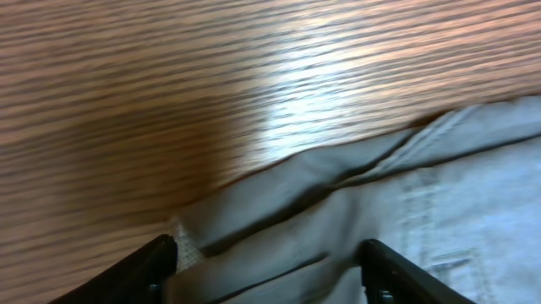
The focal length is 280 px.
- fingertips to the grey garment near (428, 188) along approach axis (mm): 25
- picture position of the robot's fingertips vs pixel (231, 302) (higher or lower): higher
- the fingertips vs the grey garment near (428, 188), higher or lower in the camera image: lower
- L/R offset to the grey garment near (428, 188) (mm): right 67
